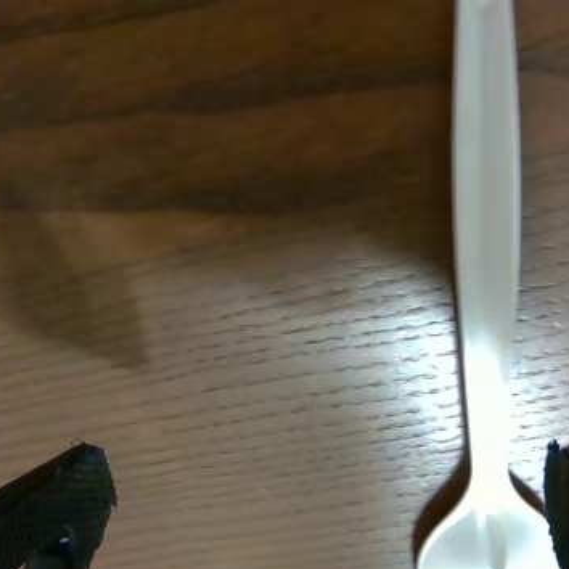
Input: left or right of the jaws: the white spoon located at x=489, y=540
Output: right
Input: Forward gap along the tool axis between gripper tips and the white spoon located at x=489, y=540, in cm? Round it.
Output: 2 cm
